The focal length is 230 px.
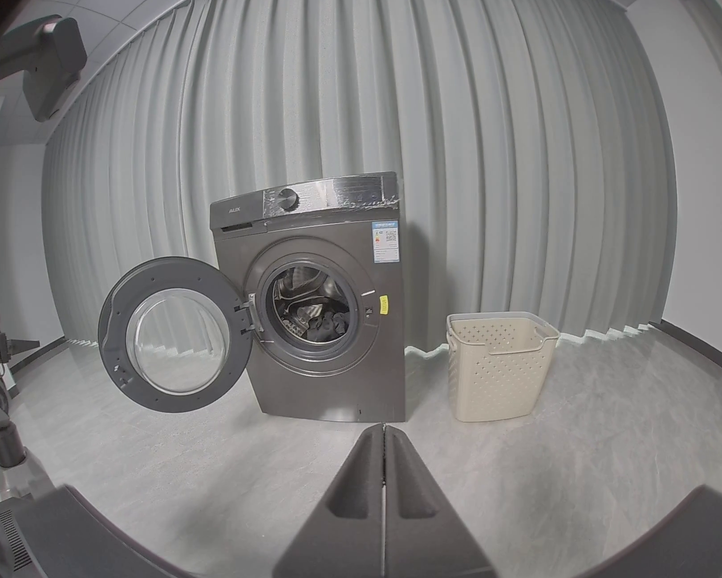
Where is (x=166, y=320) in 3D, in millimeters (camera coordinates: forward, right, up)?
(1435, -1459, -209)

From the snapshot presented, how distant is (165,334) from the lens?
1.459 meters

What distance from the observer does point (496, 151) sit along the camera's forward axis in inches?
37.52

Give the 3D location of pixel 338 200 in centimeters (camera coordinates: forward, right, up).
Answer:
(59.6, -6.1, 23.5)

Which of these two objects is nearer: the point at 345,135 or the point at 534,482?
the point at 534,482

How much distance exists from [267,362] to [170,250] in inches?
45.01

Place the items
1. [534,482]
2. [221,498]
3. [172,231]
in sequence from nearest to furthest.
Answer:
[534,482]
[221,498]
[172,231]

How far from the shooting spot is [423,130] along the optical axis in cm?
96.7

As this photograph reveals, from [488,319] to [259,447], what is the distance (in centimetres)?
102.0

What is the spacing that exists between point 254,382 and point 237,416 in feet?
0.791

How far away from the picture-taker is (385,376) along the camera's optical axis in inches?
28.14

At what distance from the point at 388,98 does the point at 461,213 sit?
26.70 inches

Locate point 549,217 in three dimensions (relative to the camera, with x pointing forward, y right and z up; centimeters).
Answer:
(100.4, 100.8, 41.0)

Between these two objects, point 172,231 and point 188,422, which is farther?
point 172,231

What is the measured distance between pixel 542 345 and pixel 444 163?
3.067 ft

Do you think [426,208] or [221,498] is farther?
[426,208]

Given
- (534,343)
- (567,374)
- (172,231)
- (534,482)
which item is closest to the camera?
(534,482)

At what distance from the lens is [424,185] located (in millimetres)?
1042

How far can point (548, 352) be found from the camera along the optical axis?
0.608 metres

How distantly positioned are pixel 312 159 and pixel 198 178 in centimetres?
72.2

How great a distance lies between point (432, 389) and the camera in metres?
0.939

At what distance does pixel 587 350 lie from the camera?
0.982 meters

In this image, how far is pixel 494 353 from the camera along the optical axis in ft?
2.081
